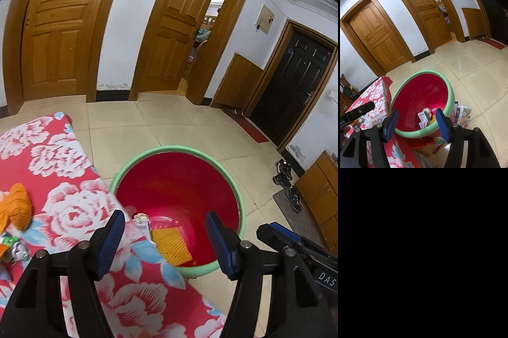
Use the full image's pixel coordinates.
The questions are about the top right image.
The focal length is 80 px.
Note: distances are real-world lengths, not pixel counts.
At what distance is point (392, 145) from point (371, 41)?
2015 millimetres

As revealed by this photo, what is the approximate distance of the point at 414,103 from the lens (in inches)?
15.89

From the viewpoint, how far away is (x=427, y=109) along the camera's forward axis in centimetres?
43.7

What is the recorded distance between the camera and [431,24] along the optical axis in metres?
1.485

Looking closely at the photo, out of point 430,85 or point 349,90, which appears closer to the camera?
point 430,85

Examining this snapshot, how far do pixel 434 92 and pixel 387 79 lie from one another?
31.5 centimetres

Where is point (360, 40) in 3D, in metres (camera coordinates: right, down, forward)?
(-1.466, -1.079, 1.211)

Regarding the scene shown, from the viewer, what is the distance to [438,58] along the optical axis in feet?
4.689

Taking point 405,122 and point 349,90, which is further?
point 349,90

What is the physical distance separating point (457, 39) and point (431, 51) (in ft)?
2.924

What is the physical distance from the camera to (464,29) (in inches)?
54.63

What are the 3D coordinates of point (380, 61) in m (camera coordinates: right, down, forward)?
(-1.075, -0.593, 1.726)

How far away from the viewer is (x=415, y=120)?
0.390m

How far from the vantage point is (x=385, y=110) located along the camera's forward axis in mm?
226

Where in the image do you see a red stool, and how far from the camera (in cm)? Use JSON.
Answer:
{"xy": [423, 142], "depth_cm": 29.1}

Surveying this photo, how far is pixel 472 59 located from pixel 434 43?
3.455 feet

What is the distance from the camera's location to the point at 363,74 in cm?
152.3

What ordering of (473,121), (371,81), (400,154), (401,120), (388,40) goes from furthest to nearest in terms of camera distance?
(371,81)
(388,40)
(473,121)
(401,120)
(400,154)
